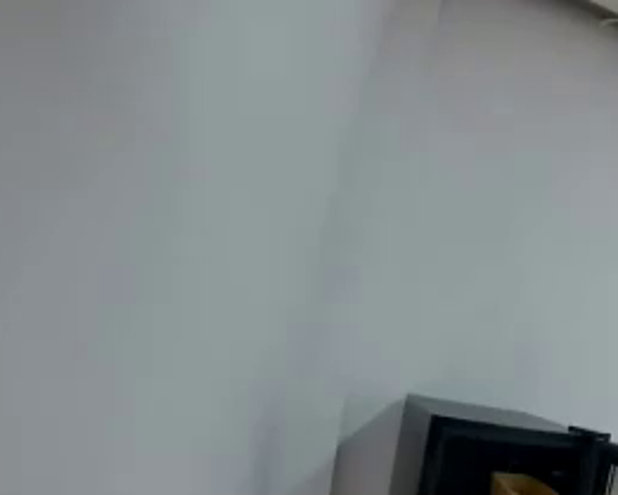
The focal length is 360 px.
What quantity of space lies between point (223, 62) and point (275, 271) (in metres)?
0.409

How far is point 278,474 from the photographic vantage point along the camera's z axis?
2.877 feet

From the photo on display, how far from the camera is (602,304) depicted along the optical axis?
0.899m

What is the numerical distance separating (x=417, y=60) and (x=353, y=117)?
36.8 centimetres

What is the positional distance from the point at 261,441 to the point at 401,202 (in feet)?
2.558

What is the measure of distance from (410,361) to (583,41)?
1.553 meters

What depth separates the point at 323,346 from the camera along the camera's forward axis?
0.960 meters

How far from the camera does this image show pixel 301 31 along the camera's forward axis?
57.5 centimetres

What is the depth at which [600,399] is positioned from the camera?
813 millimetres

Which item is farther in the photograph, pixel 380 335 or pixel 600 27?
pixel 600 27

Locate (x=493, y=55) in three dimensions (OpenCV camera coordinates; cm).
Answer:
(63.8, -78.0, 122.8)

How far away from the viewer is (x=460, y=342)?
37.67 inches

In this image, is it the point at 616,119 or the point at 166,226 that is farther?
the point at 616,119

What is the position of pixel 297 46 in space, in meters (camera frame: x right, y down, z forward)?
(-0.034, -0.319, 0.579)

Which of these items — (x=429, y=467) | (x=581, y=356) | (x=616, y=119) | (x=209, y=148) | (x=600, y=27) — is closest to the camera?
(x=209, y=148)

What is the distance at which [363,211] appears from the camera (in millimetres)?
1113

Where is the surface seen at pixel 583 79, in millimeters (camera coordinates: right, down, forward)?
(1021, -762, 1151)

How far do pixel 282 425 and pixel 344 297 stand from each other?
0.396 meters

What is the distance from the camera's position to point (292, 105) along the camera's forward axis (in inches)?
25.02

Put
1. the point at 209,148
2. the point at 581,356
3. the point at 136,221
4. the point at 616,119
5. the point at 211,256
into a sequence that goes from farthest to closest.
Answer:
1. the point at 616,119
2. the point at 581,356
3. the point at 211,256
4. the point at 209,148
5. the point at 136,221

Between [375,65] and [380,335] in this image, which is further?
[375,65]

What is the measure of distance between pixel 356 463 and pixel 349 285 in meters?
0.526

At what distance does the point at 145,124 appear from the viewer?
31.1cm
